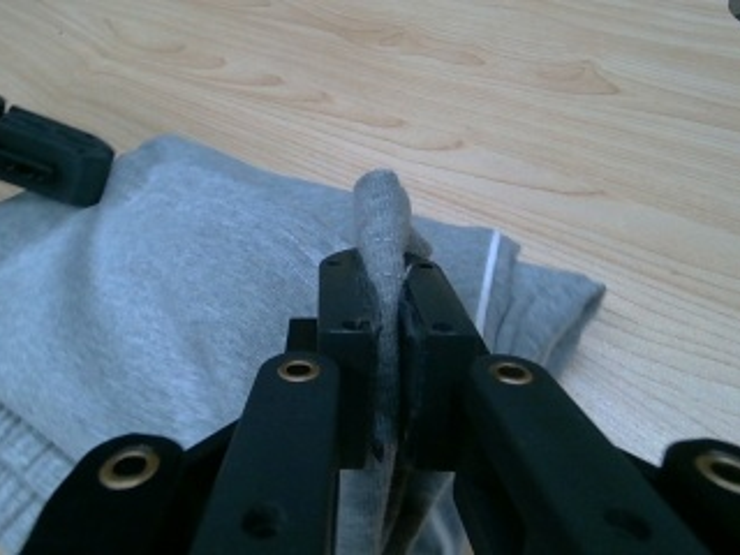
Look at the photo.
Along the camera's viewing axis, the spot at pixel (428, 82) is 26.6 cm out.
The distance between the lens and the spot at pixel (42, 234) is 18.1 cm.
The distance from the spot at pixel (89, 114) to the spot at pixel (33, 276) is 17.3 cm.
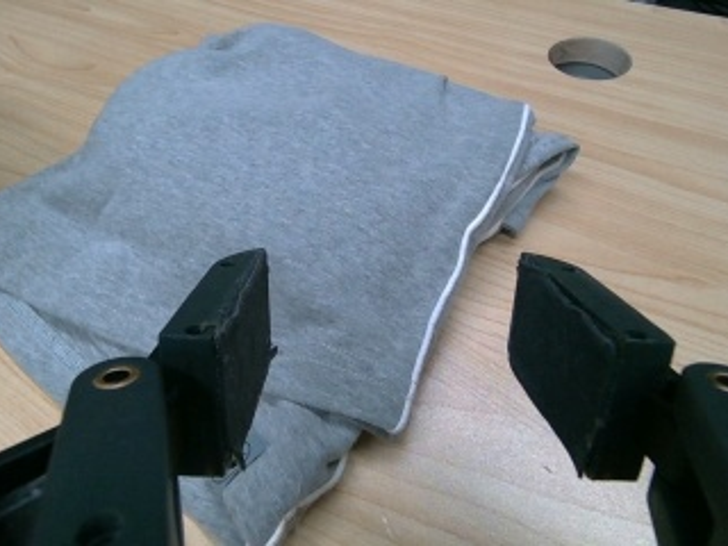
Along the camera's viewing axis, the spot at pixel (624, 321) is 7.6 cm out.
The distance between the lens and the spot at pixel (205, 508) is 16.2 cm.
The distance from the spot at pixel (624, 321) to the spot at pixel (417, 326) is 10.8 cm.
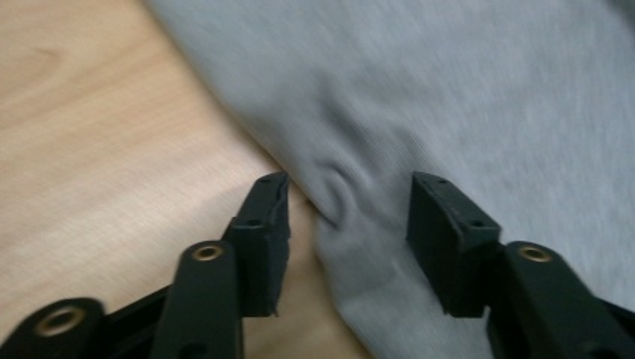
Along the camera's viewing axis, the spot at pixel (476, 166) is 11.0 cm out.
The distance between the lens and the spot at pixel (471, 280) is 7.2 cm.
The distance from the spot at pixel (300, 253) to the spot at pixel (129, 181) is 6.4 cm.
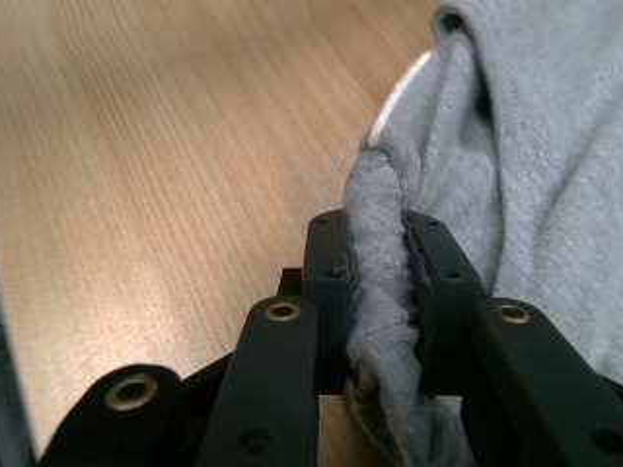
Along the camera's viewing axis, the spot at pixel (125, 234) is 12.7 cm out.
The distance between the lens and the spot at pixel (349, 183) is 11.4 cm.
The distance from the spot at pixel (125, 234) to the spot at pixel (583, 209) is 13.4 cm.
